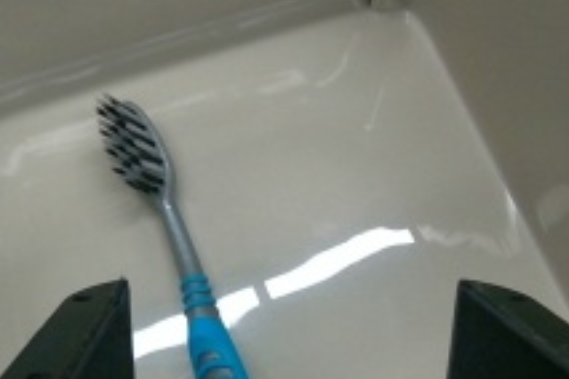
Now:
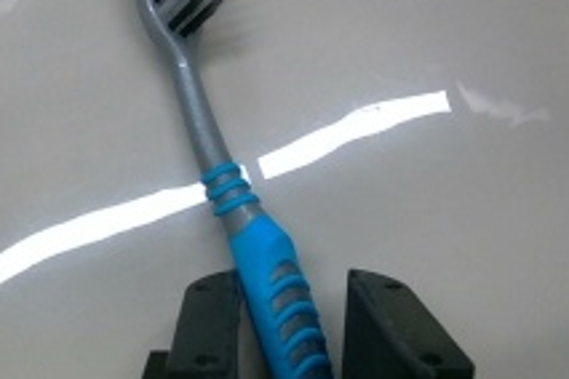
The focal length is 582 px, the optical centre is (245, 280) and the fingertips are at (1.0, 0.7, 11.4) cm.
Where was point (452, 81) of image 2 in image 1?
[413, 220]
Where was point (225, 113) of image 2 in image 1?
[212, 241]
